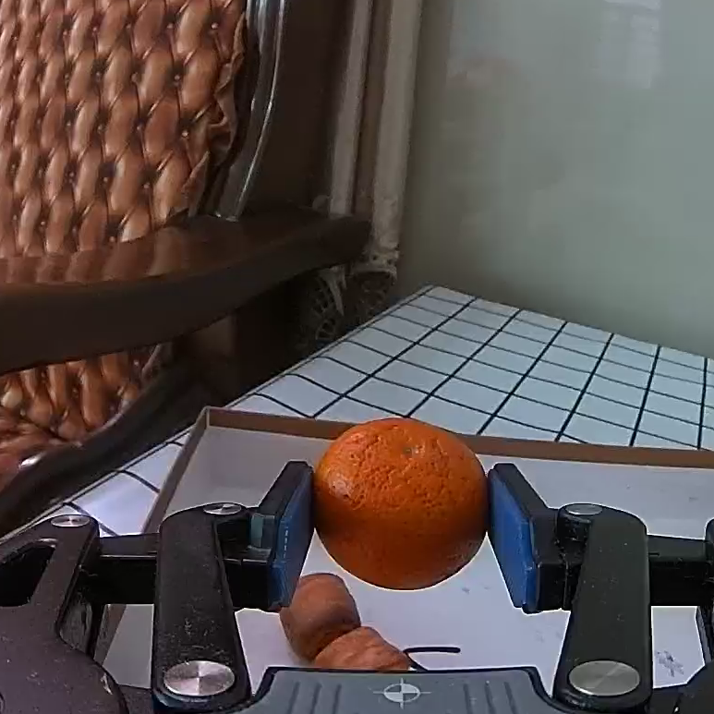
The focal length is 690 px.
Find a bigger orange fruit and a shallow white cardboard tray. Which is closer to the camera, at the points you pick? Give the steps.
Bigger orange fruit: pixel (400, 490), depth ~ 12.8 cm
Shallow white cardboard tray: pixel (235, 452), depth ~ 32.5 cm
Comparison: 12.8 < 32.5
Closer to the camera: bigger orange fruit
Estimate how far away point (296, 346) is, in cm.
67.1
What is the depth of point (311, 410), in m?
0.434
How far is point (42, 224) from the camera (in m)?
0.636
